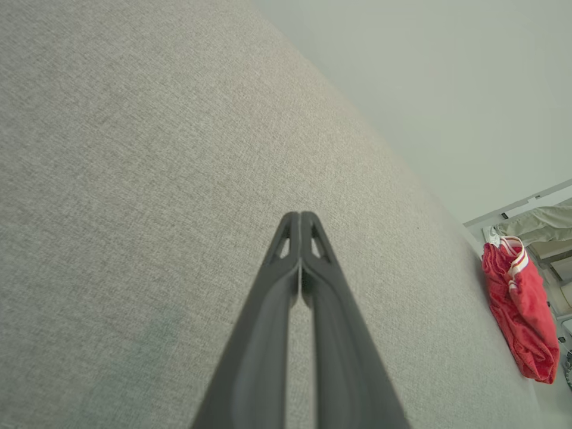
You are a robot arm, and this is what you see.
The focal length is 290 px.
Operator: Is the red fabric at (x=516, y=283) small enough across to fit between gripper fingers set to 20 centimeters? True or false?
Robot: true
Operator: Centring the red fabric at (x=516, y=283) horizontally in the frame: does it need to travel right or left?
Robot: left
